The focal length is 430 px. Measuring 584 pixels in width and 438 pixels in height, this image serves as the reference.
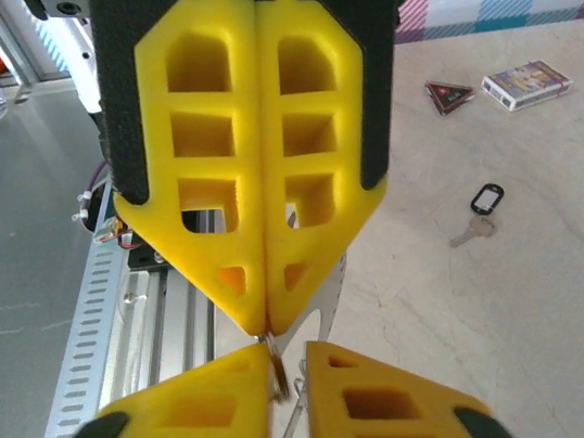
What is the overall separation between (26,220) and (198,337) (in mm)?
266

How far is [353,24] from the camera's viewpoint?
2.91 inches

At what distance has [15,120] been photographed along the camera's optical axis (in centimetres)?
60.7

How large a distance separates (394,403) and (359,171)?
0.135 feet

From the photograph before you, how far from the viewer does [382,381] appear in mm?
73

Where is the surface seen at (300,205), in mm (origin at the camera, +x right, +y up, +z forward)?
(2, 3, 93)

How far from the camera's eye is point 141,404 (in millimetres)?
67

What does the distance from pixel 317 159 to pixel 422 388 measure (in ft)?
0.140

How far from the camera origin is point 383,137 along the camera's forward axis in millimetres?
80

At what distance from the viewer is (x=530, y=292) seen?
0.384 metres

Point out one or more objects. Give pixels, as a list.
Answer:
- keyring (279, 370)

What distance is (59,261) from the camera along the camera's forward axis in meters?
0.445

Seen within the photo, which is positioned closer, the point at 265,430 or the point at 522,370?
the point at 265,430

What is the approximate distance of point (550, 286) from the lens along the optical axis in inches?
15.20

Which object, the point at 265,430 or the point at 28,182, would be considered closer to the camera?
the point at 265,430

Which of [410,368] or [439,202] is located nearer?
[410,368]

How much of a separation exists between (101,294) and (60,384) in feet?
0.285

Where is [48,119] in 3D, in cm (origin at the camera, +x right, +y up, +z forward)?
(-35.3, 14.4, 60.1)
